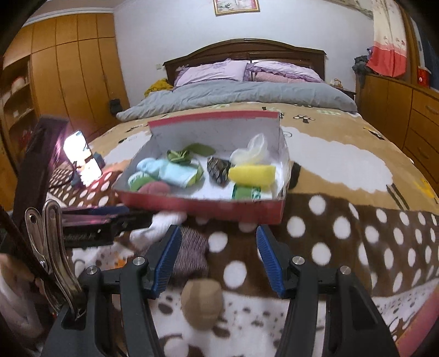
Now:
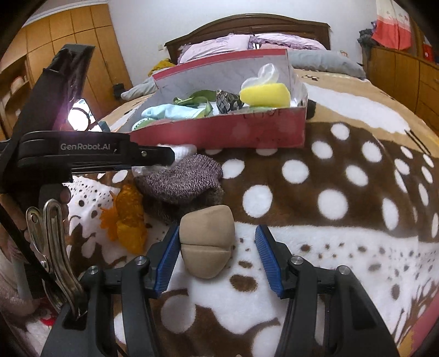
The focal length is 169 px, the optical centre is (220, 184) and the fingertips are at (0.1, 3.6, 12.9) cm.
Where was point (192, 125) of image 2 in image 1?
[184, 201]
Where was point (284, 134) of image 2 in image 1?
[263, 216]
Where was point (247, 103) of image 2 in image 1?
[234, 180]
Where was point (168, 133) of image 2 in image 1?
[162, 202]
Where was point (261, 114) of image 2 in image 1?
[244, 202]
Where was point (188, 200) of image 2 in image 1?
[183, 275]
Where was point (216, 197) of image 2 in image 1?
[203, 274]
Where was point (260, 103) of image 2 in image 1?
[246, 183]
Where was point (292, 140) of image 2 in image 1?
[270, 219]
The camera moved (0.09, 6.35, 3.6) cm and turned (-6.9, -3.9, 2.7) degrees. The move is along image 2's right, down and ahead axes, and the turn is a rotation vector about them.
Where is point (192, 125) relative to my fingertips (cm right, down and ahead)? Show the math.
Same point in image 1: (184, 201)
Lens distortion: small
With the camera's turn undone = (184, 201) rotated by (6.9, 3.9, -2.7) degrees = (196, 182)
Disparity in y = 182 - 125 = 57 px
Pixels from centre = 182 - 184 = -2 px
Depth = (focal length * move down - pixels from centre * move ahead) / disparity = (169 * 6.35 - (-2) * 3.6) / 57 = (1073.15 - (-7.2)) / 57 = 1080.35 / 57 = 19.0 cm
Right of the camera ≈ -3.3 cm
Down from the camera ≈ -7.0 cm
Offset = (right, down, depth) - fingertips = (-3.3, -7.0, 19.0) - (0.1, 3.6, 12.9) = (-3.4, -10.6, 6.1) cm
If I closed now, would that point be between the fingertips? no
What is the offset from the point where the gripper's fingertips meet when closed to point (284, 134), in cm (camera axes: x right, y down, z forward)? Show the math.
Same point in image 1: (263, 216)
Lens distortion: too large to triangulate
Depth by eye ≈ 16.3 cm
Right of the camera ≈ 6.7 cm
Down from the camera ≈ -5.2 cm
Offset = (right, down, depth) - fingertips = (6.7, -5.2, 16.3) - (0.1, 3.6, 12.9) = (6.6, -8.8, 3.4) cm
If I closed now, would that point be between the fingertips? no
